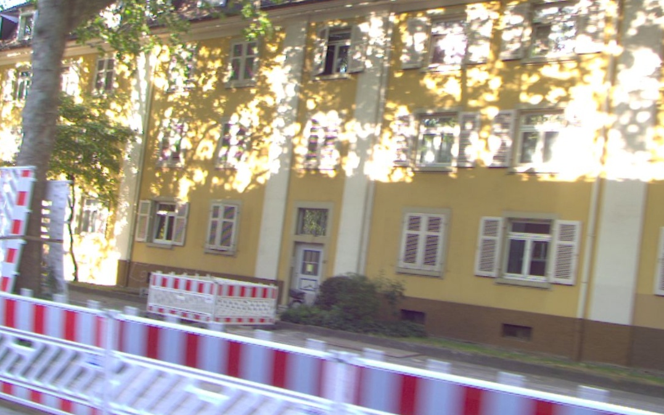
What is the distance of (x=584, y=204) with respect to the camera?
1578 centimetres

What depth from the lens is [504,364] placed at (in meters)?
12.8

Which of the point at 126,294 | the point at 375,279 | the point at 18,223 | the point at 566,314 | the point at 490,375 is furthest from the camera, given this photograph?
the point at 126,294

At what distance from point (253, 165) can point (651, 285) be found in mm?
13055

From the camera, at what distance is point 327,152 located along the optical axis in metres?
20.0

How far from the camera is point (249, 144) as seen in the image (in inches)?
863

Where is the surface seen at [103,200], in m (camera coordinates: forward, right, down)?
(21.59, -8.01, -0.23)

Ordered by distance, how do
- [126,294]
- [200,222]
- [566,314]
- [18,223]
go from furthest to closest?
1. [200,222]
2. [126,294]
3. [566,314]
4. [18,223]

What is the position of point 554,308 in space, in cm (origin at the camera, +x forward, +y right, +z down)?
(1567, 581, 253)

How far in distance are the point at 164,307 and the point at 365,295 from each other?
4.98 metres

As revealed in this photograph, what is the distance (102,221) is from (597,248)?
1905cm

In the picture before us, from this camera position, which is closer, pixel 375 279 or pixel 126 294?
pixel 375 279

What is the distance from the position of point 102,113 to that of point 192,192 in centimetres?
430

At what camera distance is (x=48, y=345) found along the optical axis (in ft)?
17.1

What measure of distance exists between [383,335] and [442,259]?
10.4 ft

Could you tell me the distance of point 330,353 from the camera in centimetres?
1239

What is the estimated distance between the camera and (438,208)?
1786cm

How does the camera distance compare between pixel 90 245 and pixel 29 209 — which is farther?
pixel 90 245

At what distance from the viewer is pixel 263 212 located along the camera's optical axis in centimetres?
2110

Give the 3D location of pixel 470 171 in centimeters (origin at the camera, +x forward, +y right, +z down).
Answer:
(1755, 393, -96)

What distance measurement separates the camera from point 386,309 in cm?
1609

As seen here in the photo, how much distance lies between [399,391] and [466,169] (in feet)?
32.3

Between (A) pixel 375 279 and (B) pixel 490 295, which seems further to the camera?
(A) pixel 375 279
